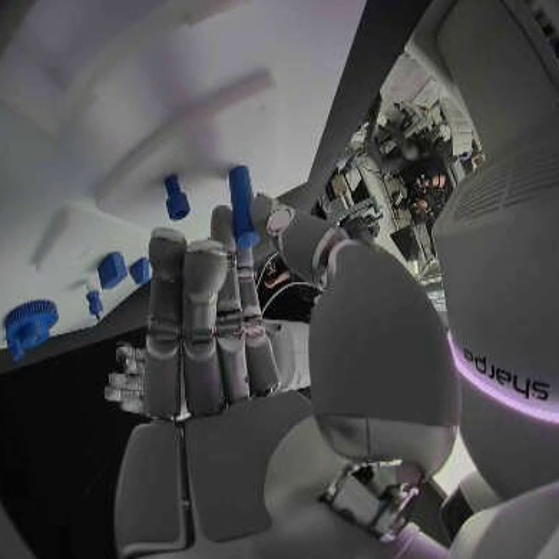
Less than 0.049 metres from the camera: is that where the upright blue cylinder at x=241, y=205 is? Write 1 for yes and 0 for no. 0
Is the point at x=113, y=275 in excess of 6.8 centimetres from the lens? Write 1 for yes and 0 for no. 1
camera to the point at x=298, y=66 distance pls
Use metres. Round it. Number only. 0.08
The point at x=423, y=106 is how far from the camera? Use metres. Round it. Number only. 1.82
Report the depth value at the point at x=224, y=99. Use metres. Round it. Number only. 0.08
